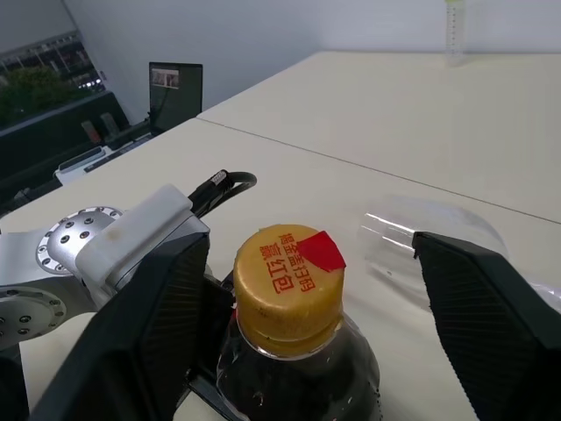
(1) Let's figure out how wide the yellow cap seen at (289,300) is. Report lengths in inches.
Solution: 1.1 inches
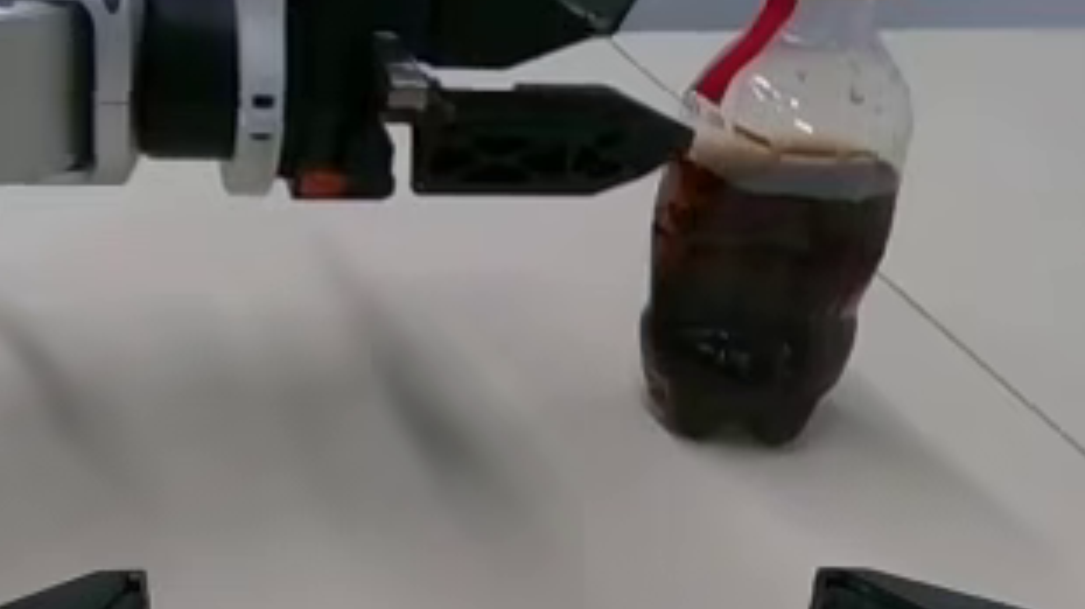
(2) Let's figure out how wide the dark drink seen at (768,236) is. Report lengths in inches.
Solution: 2.3 inches
